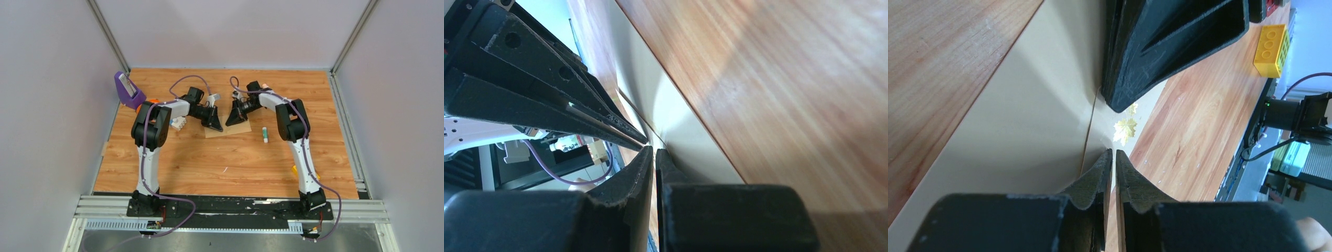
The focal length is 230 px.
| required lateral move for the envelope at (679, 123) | right |
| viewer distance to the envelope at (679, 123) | 11.4 centimeters |
